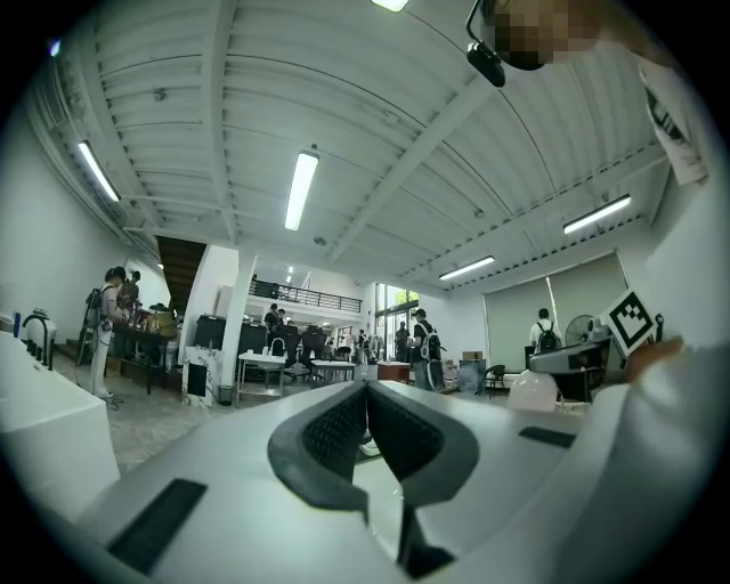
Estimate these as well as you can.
Taking depth into account, the surface at (424, 277) and the surface at (303, 175) are 4.05 m apart.
Looking through the camera, the surface at (292, 280) is about 5.60 m away.
In camera coordinates, the surface at (333, 315) has a depth of 5.77 m.
In the depth comparison of the surface at (502, 251) and the surface at (424, 277), the closer one is the surface at (502, 251).
Comparing how far the surface at (384, 142) and the surface at (513, 313) are from the camera, the farther is the surface at (513, 313).
Measured from the camera, the surface at (303, 175) is 1.51 m away.
